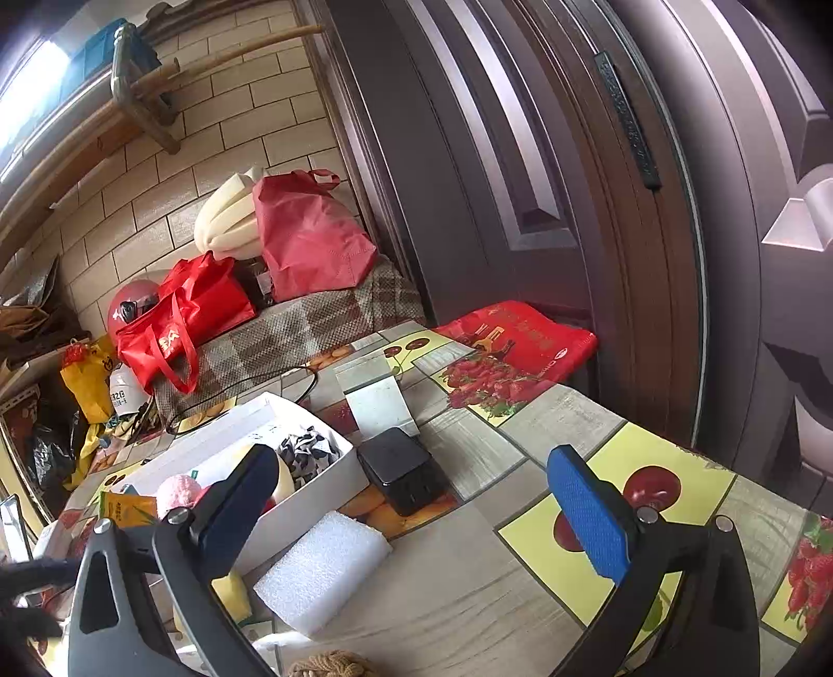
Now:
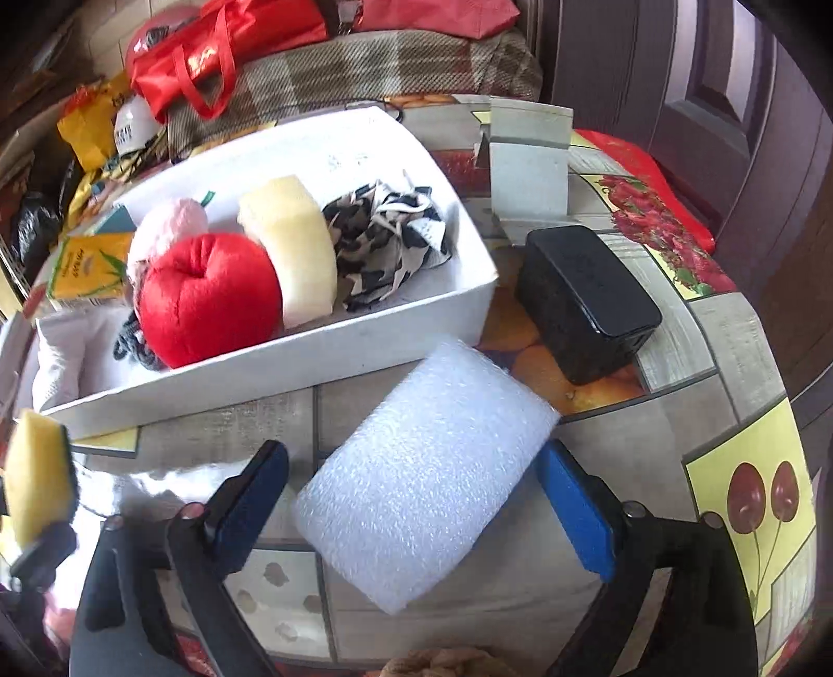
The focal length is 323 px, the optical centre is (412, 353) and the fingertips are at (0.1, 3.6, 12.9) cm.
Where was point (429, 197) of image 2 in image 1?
[315, 430]
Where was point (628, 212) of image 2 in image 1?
[462, 386]
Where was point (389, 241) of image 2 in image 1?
[308, 459]
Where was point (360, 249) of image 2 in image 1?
[296, 468]
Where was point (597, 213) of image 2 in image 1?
[439, 401]
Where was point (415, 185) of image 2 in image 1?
[306, 428]
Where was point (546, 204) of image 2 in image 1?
[394, 416]
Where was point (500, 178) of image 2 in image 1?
[358, 413]
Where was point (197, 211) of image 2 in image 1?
[192, 482]
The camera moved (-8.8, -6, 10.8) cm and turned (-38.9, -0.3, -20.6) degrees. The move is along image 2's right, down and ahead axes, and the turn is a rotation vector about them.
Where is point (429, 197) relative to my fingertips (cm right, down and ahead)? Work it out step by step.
Match in image 1: (315, 430)
Lens distortion: too large to triangulate
Depth by eye ≈ 13.5 cm
Right of the camera ≈ 0.8 cm
Down from the camera ≈ -7.2 cm
From the fingertips = (right, down, depth) - fingertips = (0.8, -7.2, 13.5) - (0.1, 3.6, 12.9) = (0.7, -10.8, 0.6) cm
Between the fingers? no
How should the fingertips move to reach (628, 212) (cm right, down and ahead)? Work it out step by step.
Match in image 1: (462, 386)
Lens distortion: too large to triangulate
Depth by eye ≈ 19.3 cm
Right of the camera ≈ 17.0 cm
Down from the camera ≈ -11.1 cm
From the fingertips = (right, down, depth) - fingertips = (17.0, -11.1, 19.3) - (0.1, 3.6, 12.9) = (16.9, -14.7, 6.4) cm
Between the fingers? no
